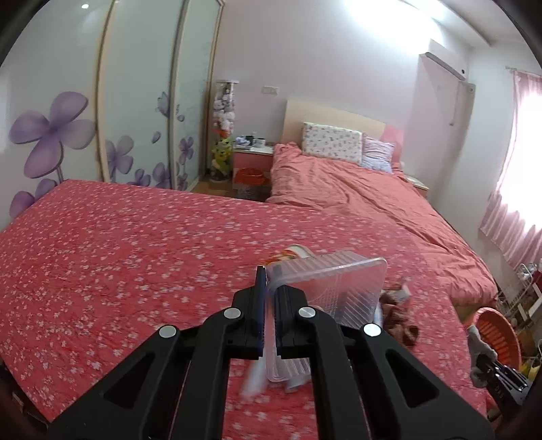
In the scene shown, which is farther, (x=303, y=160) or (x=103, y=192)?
(x=303, y=160)

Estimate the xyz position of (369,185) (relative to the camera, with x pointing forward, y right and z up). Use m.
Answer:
(1.617, 0.842, 0.295)

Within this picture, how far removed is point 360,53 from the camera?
166.8 cm

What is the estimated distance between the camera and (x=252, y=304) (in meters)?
0.09

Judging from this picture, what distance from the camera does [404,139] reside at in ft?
7.11

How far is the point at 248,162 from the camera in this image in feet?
6.87

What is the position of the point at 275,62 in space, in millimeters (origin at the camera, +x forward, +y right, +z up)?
(1824, 57, 1753)

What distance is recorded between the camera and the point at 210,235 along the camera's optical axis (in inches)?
15.39

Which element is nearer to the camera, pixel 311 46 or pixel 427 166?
pixel 311 46

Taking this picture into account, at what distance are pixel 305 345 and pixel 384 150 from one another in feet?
8.47

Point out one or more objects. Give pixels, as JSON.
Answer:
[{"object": "clear plastic tray", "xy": [335, 288]}]

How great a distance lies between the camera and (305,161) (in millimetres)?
1848

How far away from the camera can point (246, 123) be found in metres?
2.21

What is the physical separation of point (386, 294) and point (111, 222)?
54.2 cm

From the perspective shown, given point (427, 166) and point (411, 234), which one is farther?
point (427, 166)

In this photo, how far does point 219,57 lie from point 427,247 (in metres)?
2.63

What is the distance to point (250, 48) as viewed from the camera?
5.698 ft

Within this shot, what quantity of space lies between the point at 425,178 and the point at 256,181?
2451mm
